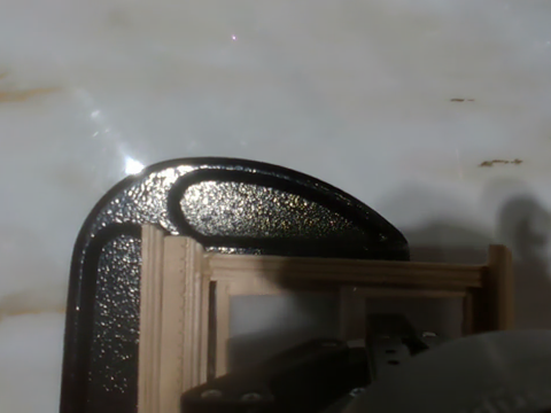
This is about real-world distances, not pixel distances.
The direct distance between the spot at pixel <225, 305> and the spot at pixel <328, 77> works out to 11.4 cm.
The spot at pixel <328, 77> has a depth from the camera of 24.1 cm.
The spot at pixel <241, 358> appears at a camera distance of 21.8 cm.
